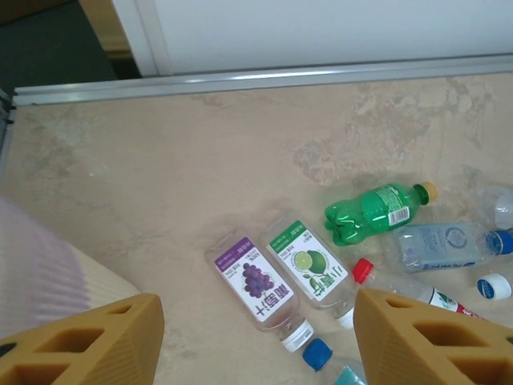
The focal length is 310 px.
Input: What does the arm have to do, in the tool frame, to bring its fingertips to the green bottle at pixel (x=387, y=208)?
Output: right 17.1 cm / down 12.6 cm / forward 28.4 cm
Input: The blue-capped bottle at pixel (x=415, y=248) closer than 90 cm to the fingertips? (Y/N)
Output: Y
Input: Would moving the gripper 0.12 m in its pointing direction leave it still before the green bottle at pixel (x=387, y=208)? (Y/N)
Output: Y
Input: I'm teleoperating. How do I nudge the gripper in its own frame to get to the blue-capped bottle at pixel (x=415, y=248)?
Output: right 20.1 cm / down 16.4 cm / forward 25.0 cm
